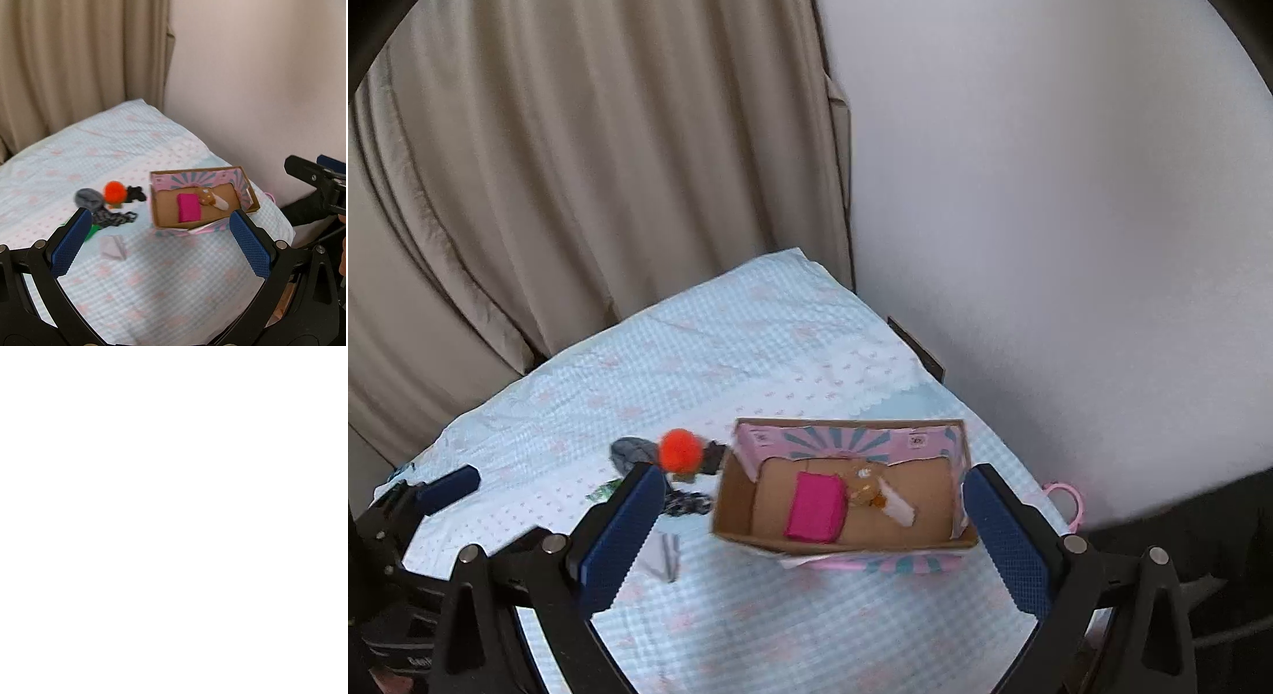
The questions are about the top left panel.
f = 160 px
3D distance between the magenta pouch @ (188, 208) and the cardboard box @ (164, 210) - 0.08 meters
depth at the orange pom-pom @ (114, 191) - 0.50 meters
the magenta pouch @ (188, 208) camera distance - 0.51 meters
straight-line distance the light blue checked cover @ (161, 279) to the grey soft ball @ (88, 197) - 0.33 meters
